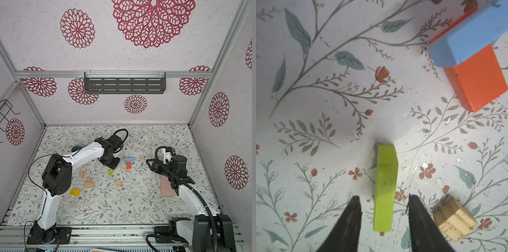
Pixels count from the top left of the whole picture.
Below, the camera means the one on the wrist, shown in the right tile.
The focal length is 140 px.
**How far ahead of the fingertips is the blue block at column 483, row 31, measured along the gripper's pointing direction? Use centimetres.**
Roughly 2.0 cm.

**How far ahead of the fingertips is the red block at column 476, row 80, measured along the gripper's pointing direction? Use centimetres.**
Roughly 4.3 cm.

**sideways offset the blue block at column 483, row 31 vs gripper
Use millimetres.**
Maybe 48 mm right.

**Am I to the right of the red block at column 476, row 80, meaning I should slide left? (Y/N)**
N.

